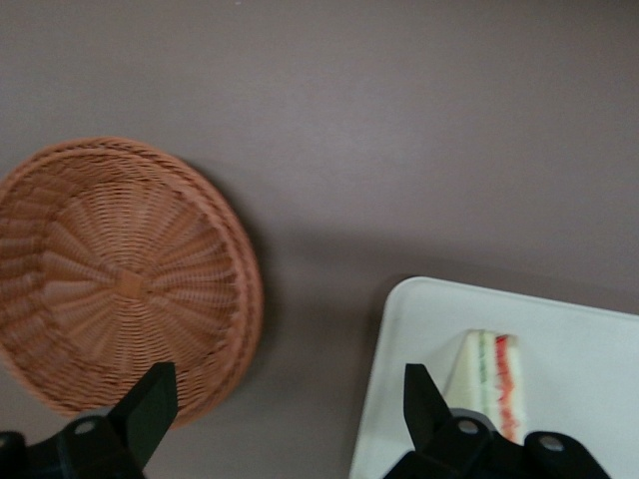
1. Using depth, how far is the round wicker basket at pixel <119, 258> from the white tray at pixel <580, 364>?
49.0 cm
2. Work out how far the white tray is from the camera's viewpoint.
39.4 cm
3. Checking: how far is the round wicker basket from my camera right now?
40.6 cm
